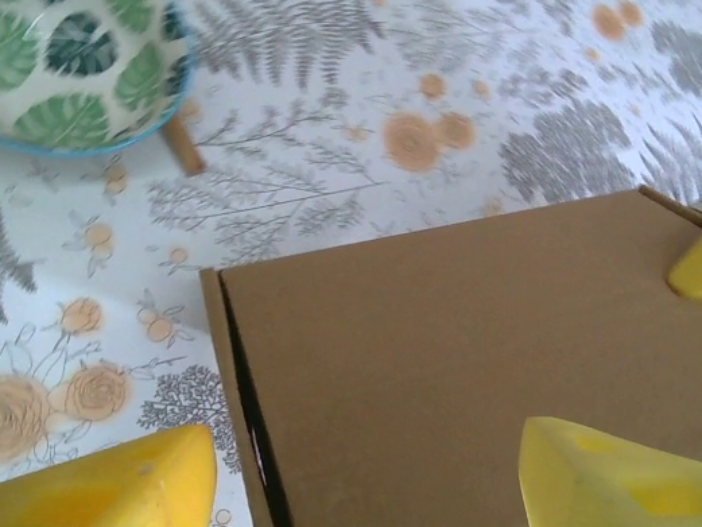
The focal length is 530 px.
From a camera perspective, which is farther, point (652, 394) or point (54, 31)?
point (54, 31)

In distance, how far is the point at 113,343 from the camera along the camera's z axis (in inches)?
10.79

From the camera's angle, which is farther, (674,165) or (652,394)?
(674,165)

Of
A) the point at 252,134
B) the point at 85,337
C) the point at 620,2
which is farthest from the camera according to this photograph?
the point at 620,2

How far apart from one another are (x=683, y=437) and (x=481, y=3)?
37.8 centimetres

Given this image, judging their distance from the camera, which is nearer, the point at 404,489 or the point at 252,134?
the point at 404,489

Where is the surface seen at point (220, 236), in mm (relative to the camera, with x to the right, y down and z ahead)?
(-76, -16, 309)

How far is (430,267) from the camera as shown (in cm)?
26.9

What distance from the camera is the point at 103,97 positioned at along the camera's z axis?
11.54 inches

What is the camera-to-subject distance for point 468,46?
42.3 cm

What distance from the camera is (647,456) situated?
0.246 ft

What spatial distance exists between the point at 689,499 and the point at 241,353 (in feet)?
0.587

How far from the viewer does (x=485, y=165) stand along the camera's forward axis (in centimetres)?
39.7

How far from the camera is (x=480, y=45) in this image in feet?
1.406

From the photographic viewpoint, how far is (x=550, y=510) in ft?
0.265

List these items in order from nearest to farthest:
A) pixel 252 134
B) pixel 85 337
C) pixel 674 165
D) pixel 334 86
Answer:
pixel 85 337, pixel 252 134, pixel 334 86, pixel 674 165

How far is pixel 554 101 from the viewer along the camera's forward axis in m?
0.443

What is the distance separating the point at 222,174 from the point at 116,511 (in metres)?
0.272

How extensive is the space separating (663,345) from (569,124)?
26.3cm

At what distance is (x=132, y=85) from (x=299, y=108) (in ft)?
0.343

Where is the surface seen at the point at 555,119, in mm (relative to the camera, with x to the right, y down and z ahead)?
(174, -122, 439)

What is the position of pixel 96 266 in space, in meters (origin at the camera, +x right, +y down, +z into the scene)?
(-0.135, 0.001, 0.280)

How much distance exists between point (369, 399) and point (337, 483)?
3.6cm
